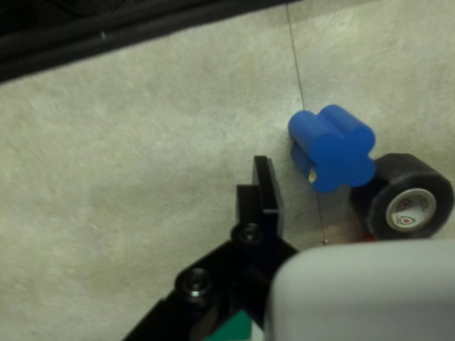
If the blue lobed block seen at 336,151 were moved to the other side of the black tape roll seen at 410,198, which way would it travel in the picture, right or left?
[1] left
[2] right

[2] right

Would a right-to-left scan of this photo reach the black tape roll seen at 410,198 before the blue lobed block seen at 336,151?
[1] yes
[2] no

[1] yes

